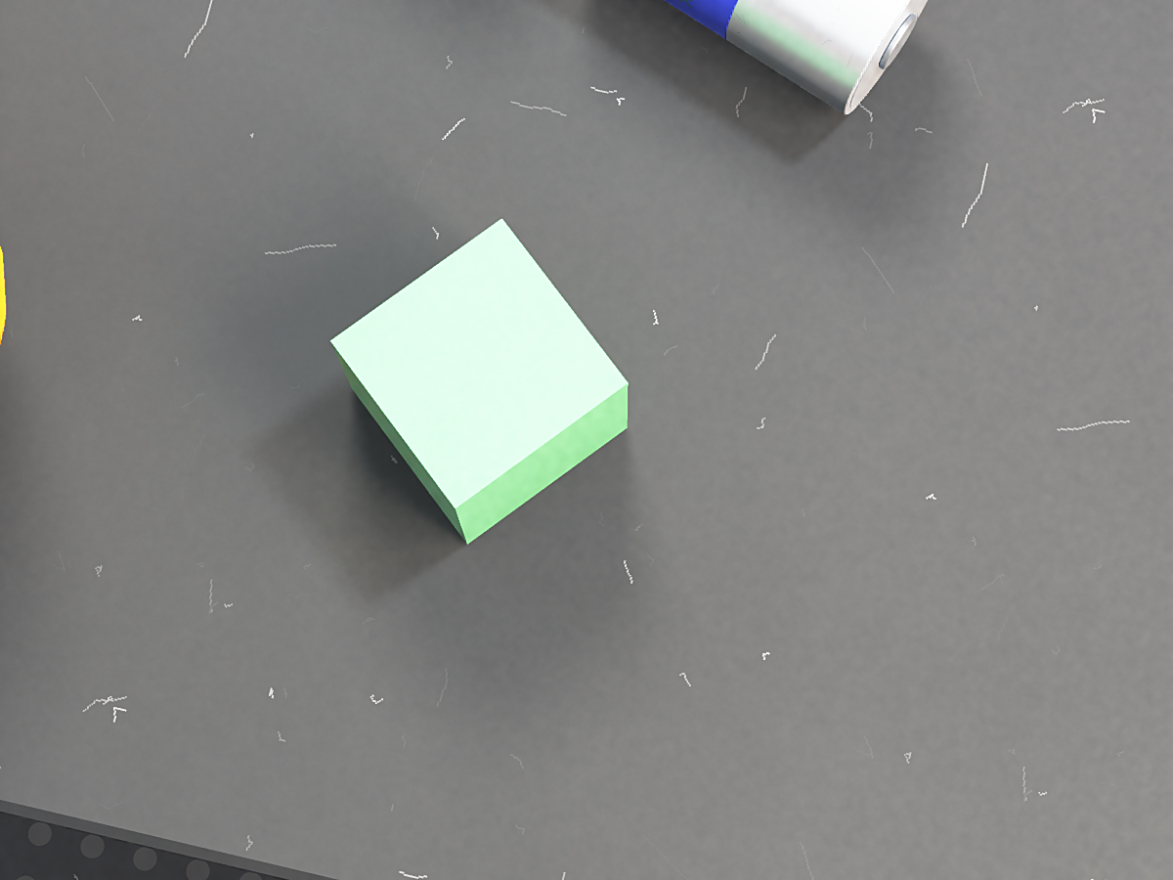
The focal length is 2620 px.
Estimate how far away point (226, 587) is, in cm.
48.3
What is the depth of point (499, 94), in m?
0.50
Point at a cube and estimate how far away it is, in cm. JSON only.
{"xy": [484, 380], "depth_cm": 45.3}
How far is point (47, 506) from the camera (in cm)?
48.7
